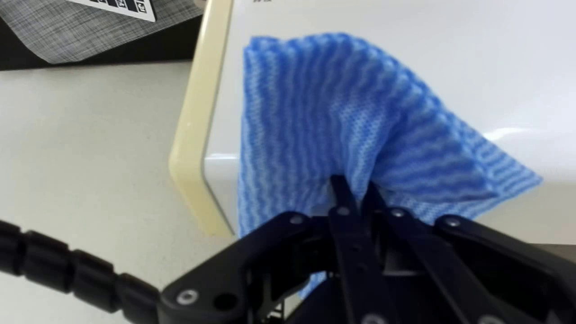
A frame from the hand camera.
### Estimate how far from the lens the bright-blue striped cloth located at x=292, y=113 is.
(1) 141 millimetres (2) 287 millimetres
(1) 141 millimetres

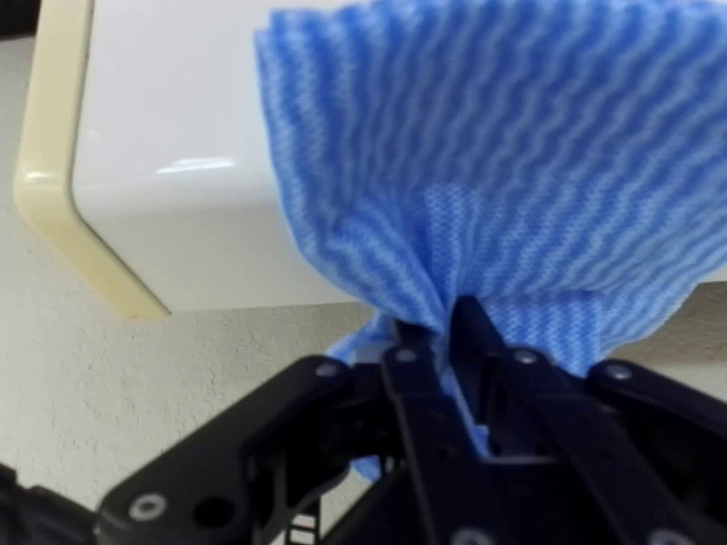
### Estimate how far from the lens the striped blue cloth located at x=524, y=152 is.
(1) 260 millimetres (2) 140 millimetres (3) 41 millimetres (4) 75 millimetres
(2) 140 millimetres

